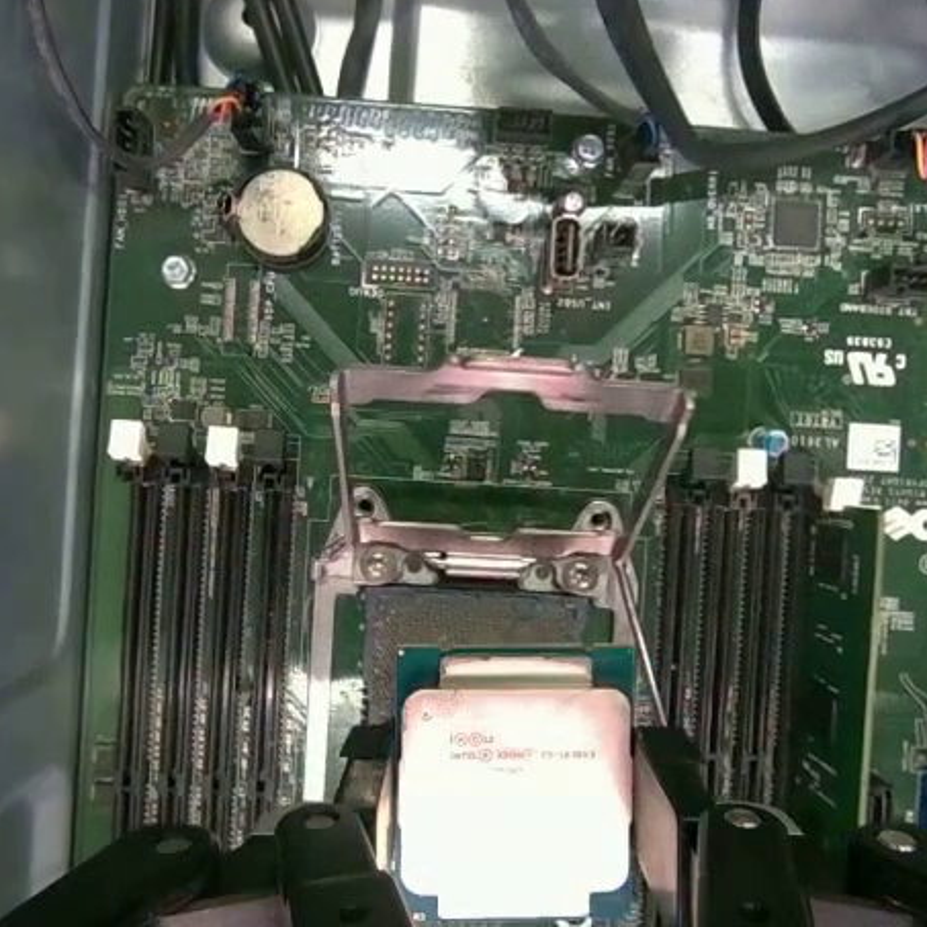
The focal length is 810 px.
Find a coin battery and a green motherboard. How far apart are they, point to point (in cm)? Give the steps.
Coin battery: pixel (281, 213), depth ≈ 18.5 cm
Green motherboard: pixel (432, 293), depth ≈ 19.3 cm
Offset in the image plane ≈ 3.8 cm
Depth offset = 19.3 − 18.5 = 0.8 cm
Distance = √(offset in the image plane² + depth offset²) = √(3.8² + 0.8²) = 3.9 cm
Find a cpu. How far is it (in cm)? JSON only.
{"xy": [516, 807], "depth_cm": 14.4}
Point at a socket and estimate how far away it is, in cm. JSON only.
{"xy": [475, 631], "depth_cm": 18.7}
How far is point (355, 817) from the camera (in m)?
0.107
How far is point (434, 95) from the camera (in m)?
0.207
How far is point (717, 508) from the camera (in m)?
0.190
